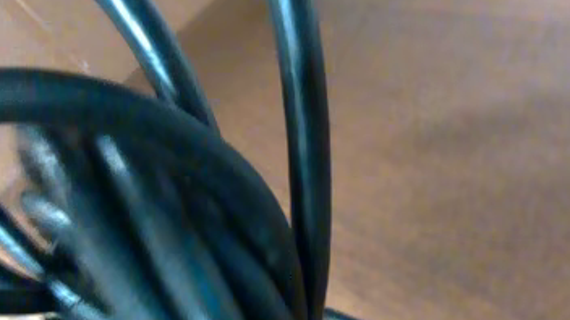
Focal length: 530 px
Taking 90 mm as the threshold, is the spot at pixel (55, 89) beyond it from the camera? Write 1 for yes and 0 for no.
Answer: 0
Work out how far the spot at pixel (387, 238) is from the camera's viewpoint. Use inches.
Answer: About 14.4 in.
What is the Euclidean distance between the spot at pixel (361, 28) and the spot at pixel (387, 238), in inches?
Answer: About 12.1 in.
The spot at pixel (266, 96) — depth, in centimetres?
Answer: About 60.3 cm.
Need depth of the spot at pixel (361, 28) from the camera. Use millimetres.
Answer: About 598 mm.
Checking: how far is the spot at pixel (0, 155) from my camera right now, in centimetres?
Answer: About 84.2 cm.
